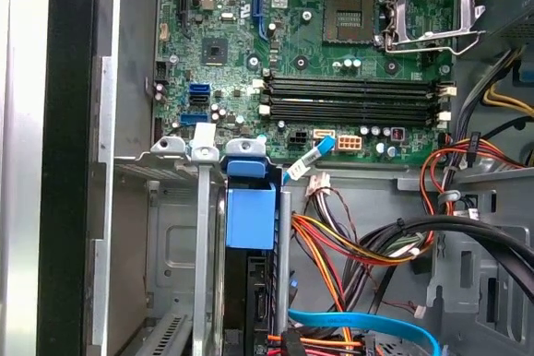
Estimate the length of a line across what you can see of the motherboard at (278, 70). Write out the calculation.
Physical size ~ 24.0 cm
Endpoints: (155, 69), (450, 73)
Apparent size = sqrt((450 - 155)**2 + (73 - 69)**2) = 295 px
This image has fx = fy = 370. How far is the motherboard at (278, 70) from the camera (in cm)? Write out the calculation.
Depth = focal length * physical size / apparent size = 370 * 24.0 / 295 = 30.1 cm
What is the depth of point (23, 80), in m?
0.321
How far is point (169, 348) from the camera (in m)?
0.231
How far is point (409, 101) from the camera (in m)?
0.293
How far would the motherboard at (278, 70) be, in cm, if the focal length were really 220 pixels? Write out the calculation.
Depth = focal length * physical size / apparent size = 220 * 24.0 / 295 = 17.9 cm
